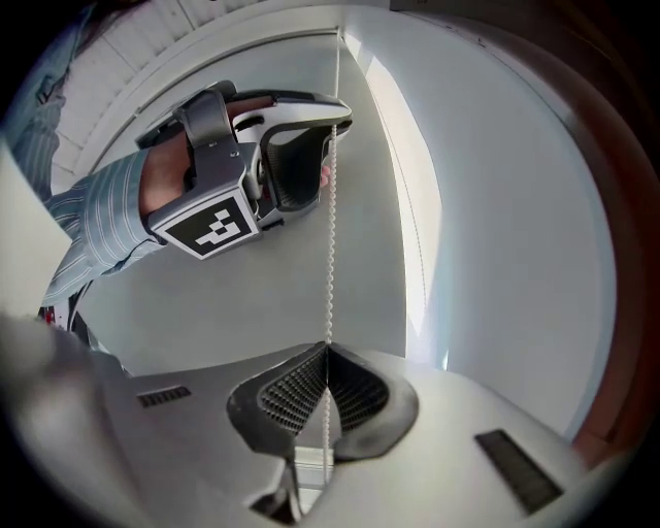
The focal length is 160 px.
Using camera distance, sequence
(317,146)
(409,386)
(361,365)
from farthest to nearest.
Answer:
1. (317,146)
2. (361,365)
3. (409,386)

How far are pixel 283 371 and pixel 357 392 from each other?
1.71 inches

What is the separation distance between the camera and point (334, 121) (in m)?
0.114

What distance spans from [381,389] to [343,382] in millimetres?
34

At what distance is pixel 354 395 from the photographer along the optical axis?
0.242ft

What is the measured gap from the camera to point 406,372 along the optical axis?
6.3 centimetres

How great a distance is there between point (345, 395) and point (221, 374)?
72 millimetres

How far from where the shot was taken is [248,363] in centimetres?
6.7

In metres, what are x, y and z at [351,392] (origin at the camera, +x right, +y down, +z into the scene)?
(0.012, 0.076, 0.076)

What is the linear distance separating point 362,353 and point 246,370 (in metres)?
0.067

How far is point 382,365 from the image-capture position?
0.237ft

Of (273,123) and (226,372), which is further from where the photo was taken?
(273,123)

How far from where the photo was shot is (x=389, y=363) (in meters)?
0.074

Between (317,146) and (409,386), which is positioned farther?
(317,146)

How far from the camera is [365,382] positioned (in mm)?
68

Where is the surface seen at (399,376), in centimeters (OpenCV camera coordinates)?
(3.2, 5.3, 6.0)

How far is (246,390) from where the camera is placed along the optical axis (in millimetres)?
47

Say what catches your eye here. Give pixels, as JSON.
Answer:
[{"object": "chain", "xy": [331, 248]}]
